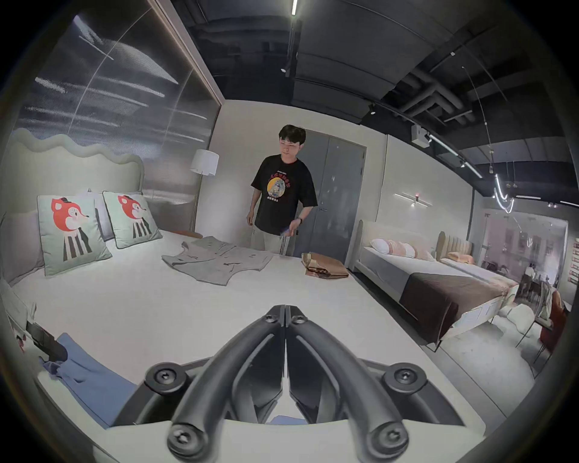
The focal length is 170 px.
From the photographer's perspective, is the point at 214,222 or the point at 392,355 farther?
the point at 214,222

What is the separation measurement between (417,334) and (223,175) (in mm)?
3434

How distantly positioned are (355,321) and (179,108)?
8.742 feet

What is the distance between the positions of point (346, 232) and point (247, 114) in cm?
284.1

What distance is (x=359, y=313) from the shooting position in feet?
2.114

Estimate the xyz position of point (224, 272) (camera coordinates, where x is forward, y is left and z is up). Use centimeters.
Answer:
(79.3, 32.1, -20.0)

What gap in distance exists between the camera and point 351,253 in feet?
10.056

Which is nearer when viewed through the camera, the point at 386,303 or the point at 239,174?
the point at 386,303

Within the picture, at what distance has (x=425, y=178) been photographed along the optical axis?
2.907 m

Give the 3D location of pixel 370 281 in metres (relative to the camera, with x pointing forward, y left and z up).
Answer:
(2.376, -1.246, -0.756)

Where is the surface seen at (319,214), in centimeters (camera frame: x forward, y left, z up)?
(294.0, -52.1, 30.7)

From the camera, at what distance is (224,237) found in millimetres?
2839

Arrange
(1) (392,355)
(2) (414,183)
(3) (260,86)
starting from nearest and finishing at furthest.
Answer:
1. (1) (392,355)
2. (3) (260,86)
3. (2) (414,183)

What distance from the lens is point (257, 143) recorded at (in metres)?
2.676

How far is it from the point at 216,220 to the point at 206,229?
266 millimetres

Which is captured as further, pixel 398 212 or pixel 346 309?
pixel 398 212

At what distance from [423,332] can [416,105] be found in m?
3.831

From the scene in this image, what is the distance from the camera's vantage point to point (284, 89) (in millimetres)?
2522

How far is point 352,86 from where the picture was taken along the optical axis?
174.2 centimetres

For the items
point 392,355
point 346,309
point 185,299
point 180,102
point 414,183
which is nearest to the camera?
point 392,355

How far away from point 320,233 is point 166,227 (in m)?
2.449

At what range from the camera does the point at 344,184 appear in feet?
9.454

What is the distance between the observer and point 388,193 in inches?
115.53
